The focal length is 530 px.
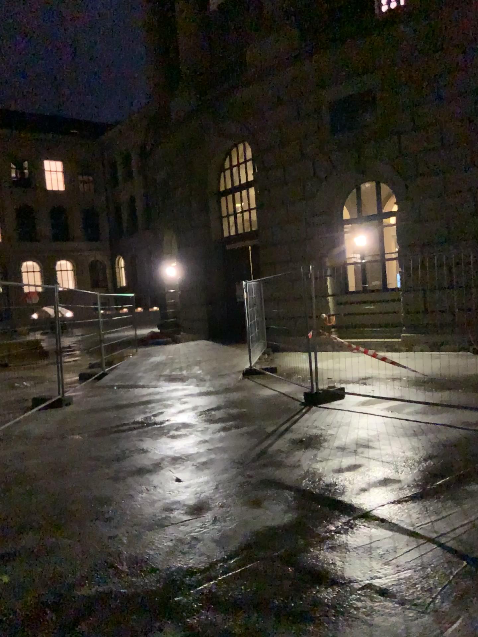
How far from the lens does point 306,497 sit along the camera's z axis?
3992 mm

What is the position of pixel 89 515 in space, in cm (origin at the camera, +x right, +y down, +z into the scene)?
(-108, 148, 387)

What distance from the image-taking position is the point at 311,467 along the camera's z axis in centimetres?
466

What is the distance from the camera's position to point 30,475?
16.0 ft

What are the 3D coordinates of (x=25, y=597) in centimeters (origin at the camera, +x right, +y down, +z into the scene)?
(-112, 151, 281)

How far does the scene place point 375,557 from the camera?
3023 millimetres

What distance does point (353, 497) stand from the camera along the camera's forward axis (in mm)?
3934

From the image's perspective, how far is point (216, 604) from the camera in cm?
267

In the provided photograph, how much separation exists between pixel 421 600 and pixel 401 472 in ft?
6.09

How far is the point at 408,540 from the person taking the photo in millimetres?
3227

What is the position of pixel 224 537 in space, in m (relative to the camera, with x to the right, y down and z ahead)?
(-0.09, 1.44, 3.38)

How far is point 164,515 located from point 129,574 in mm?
812

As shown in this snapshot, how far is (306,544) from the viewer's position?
3.22 metres

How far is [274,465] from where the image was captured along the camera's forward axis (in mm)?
4781
